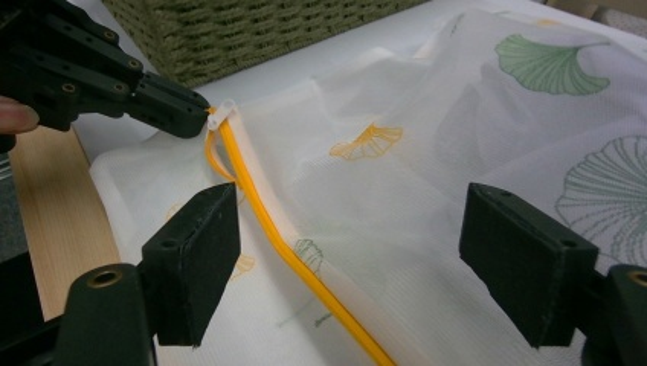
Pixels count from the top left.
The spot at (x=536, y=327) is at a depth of 7.0 cm.
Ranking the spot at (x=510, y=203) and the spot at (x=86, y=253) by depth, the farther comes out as the spot at (x=86, y=253).
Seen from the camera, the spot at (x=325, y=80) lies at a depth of 26.1 cm.
